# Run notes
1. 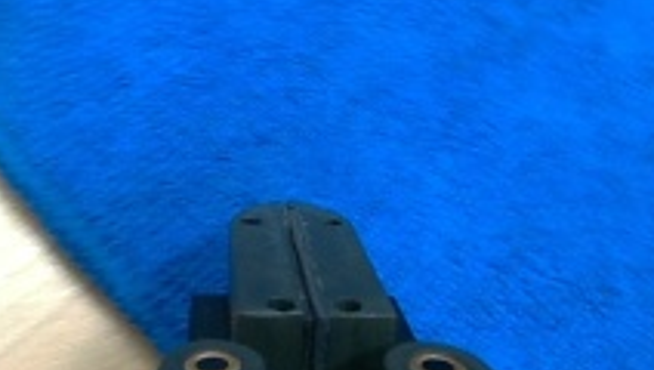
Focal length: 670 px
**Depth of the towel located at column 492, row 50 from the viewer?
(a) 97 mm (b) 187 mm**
b

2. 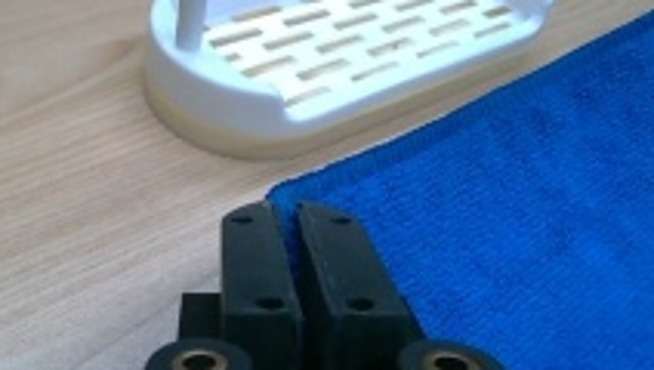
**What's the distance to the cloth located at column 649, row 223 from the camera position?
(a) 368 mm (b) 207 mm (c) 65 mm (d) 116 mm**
b

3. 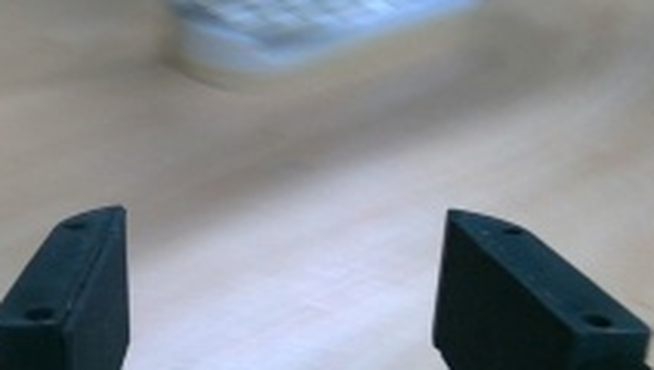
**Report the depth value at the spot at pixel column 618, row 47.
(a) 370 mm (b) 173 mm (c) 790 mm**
a

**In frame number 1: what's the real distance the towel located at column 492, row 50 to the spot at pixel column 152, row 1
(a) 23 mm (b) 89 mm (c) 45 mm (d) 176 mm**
b

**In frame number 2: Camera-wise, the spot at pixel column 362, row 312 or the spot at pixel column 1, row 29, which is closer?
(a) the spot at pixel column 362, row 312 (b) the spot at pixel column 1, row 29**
a

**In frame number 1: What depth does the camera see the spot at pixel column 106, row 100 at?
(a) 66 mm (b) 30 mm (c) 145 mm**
c

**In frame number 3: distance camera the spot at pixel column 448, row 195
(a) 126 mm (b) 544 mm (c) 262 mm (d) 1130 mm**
c

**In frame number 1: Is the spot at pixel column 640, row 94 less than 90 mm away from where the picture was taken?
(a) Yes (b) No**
b

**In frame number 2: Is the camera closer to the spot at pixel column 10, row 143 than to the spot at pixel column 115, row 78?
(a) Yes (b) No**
a

